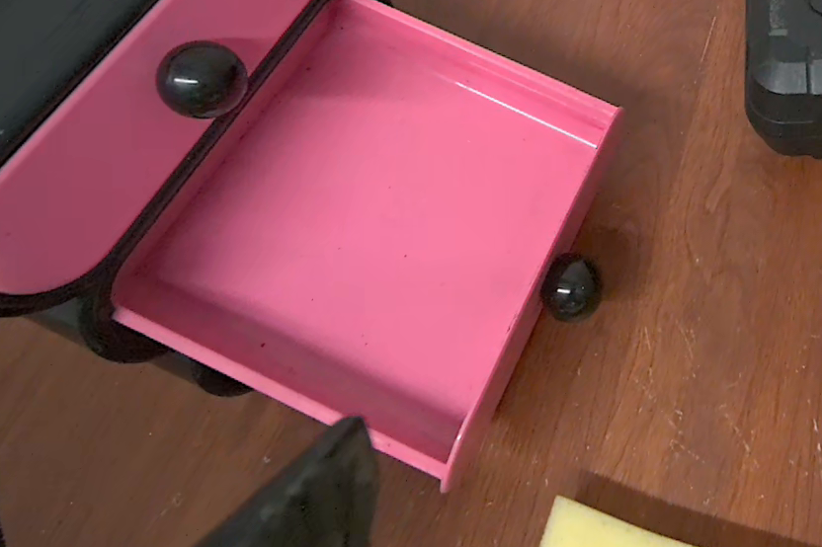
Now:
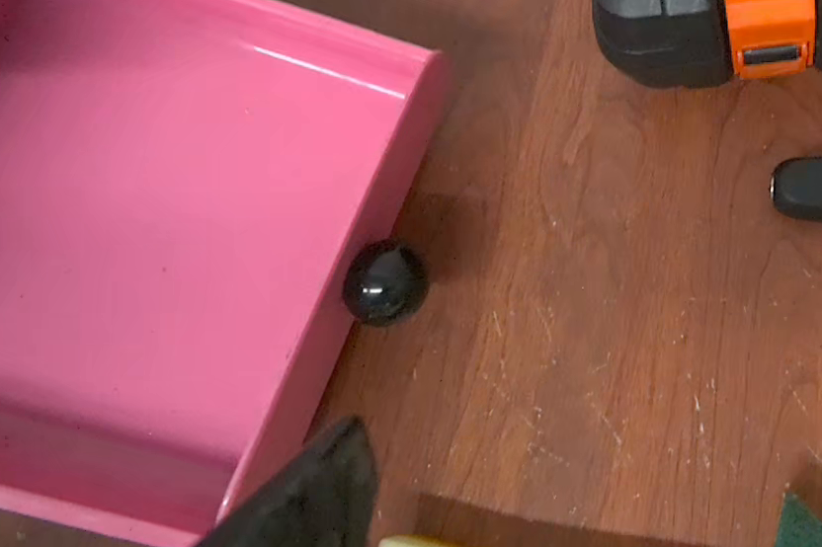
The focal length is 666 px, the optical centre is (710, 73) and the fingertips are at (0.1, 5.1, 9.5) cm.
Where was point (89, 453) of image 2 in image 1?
[348, 388]
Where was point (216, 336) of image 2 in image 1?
[441, 312]
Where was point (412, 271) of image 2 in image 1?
[593, 280]
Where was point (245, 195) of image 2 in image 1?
[466, 207]
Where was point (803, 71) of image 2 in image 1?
out of view
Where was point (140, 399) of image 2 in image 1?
[384, 353]
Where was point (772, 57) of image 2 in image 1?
out of view
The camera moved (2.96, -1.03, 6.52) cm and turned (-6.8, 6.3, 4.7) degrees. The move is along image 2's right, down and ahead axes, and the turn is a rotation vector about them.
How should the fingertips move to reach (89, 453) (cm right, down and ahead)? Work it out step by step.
Same point in image 1: (348, 388)
Lens distortion: small
Without the rotation = (348, 388) rotated by (6.8, -6.3, -4.7) degrees = (294, 344)
Disparity in x = 294 − 89 = 205 px
Pixels from centre = 294 − 710 = -416 px
Depth = (focal length × move right − pixels from centre × move ahead) / disparity = (666 × 2.96 − (-416) × 6.52) / 205 = (1971.36 − (-2712.32)) / 205 = 4683.68 / 205 = 22.8 cm
Right of the camera ≈ -21.3 cm
Down from the camera ≈ 12.2 cm
Offset = (right, down, depth) − fingertips = (-21.3, 12.2, 22.8) − (0.1, 5.1, 9.5) = (-21.4, 7.1, 13.3) cm
Would the fingertips close on that exact spot? no
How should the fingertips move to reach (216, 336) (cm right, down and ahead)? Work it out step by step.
Same point in image 1: (441, 312)
Lens distortion: small
Without the rotation = (441, 312) rotated by (6.8, -6.3, -4.7) degrees = (382, 260)
Disparity in x = 382 − 216 = 166 px
Pixels from centre = 382 − 710 = -328 px
Depth = (focal length × move right − pixels from centre × move ahead) / disparity = (666 × 2.96 − (-328) × 6.52) / 166 = (1971.36 − (-2138.56)) / 166 = 4109.92 / 166 = 24.8 cm
Right of the camera ≈ -18.4 cm
Down from the camera ≈ 9.2 cm
Offset = (right, down, depth) − fingertips = (-18.4, 9.2, 24.8) − (0.1, 5.1, 9.5) = (-18.5, 4.1, 15.3) cm
Would the fingertips close on that exact spot? no
